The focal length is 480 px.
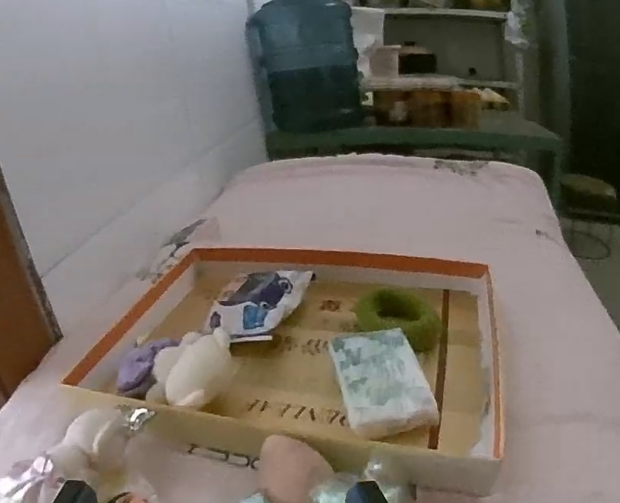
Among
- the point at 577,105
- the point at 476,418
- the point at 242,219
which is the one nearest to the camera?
the point at 476,418

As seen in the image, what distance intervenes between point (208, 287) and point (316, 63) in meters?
0.978

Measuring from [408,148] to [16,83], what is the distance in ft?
3.503

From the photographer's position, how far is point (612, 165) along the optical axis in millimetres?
1979

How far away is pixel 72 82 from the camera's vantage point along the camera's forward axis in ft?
1.533

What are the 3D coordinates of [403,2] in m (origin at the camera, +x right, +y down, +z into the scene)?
(0.498, -1.246, 2.104)

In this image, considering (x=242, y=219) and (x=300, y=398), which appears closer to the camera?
(x=300, y=398)

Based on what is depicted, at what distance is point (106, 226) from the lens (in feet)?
1.736

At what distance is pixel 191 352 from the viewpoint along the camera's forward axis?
30.4 cm

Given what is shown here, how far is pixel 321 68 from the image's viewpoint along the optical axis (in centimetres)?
127.1

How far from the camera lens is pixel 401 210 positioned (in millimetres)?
654

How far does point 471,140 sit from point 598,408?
3.347 feet

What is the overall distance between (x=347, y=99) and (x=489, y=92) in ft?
2.359

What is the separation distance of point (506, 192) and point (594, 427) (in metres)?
0.490

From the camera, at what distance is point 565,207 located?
1.984 m

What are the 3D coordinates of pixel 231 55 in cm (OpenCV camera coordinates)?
(-16.2, -46.6, 104.4)

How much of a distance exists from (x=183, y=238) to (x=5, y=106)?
1.042 ft

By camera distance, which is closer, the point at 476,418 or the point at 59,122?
the point at 476,418

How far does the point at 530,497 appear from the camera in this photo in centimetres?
23.2

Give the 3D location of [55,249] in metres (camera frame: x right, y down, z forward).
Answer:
(-0.252, -0.011, 0.432)

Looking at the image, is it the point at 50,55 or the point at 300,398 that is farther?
the point at 50,55

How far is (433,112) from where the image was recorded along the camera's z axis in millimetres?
1247

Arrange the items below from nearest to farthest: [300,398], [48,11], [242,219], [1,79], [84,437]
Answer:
[84,437] < [300,398] < [1,79] < [48,11] < [242,219]
